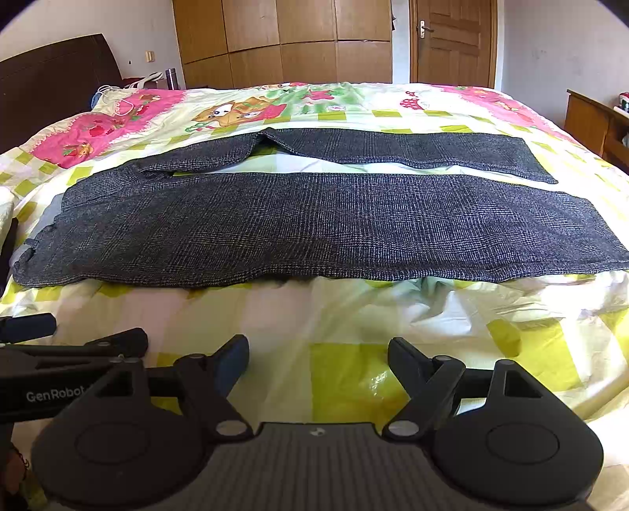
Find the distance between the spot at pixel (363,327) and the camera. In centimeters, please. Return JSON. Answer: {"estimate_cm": 16.8}
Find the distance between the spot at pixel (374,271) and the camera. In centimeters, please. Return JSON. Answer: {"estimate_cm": 20.9}
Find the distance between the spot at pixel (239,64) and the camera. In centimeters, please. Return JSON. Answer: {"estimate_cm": 184.3}
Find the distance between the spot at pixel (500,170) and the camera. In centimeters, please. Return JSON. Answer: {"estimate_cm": 31.1}
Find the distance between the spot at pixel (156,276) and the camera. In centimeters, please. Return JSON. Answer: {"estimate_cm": 21.5}
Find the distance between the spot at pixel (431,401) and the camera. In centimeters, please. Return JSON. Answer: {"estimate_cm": 6.6}
